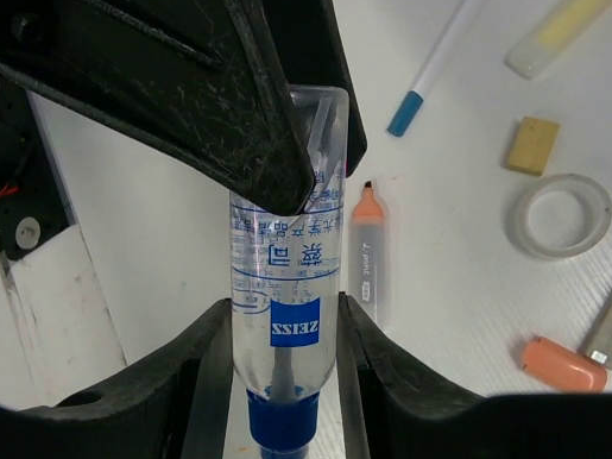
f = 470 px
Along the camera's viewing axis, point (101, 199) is 42 cm out.
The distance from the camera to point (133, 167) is 41 cm.
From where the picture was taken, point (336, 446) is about 31 cm away.
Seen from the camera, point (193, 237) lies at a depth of 38 cm.
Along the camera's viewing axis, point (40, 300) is 42 cm out.
